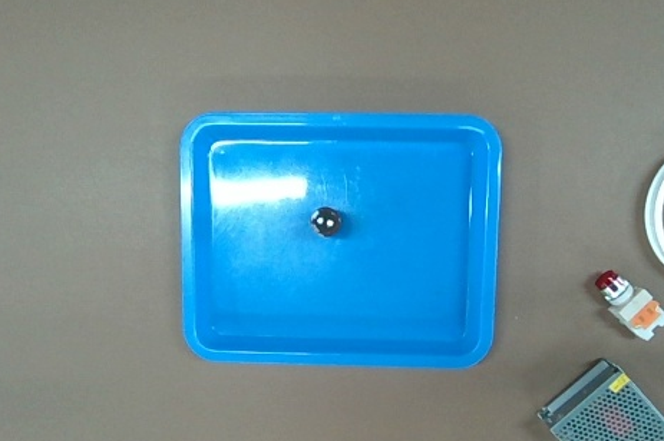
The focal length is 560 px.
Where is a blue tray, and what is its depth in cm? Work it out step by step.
Pixel: (387, 289)
Edge pixels: (183, 238), (497, 241)
Span in pixels = √((497 - 183)² + (241 - 238)²) = 314 px
True span ≈ 33.4 cm
Distance = focal length × true span / span in pixels = 560 × 33.4 / 314 = 59.6 cm
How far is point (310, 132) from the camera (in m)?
0.585
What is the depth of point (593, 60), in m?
0.583
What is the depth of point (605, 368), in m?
0.606
